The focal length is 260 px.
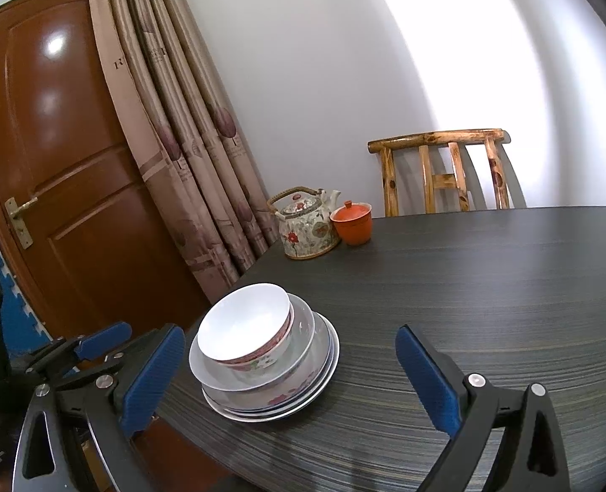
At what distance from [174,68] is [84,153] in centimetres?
46.1

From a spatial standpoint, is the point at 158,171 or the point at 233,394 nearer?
the point at 233,394

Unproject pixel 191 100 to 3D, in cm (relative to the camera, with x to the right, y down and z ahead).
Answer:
(-40.5, -54.2, 78.1)

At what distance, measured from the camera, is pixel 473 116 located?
0.524 meters

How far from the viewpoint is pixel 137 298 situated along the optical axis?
0.807 m

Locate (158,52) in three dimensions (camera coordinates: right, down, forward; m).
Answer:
(-0.506, -0.708, 0.625)

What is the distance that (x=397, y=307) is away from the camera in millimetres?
346

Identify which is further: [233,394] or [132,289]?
[132,289]

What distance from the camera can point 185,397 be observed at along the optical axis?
29.6cm

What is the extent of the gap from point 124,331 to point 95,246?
2.513 feet

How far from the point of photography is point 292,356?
0.242 metres

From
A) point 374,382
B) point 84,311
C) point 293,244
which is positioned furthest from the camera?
point 84,311

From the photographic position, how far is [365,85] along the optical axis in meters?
0.639

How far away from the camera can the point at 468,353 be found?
23.4 centimetres

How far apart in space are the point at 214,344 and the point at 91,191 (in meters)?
0.825

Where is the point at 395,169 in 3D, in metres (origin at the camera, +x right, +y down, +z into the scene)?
(0.290, -0.237, 0.742)

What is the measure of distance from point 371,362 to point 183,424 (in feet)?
0.847

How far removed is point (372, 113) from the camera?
677mm

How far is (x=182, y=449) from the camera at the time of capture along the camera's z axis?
0.709ft

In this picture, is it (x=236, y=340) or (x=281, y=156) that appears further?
(x=281, y=156)

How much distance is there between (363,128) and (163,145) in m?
0.644

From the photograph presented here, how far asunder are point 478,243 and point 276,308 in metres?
0.385

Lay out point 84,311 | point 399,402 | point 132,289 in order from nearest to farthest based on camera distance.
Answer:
point 399,402
point 84,311
point 132,289
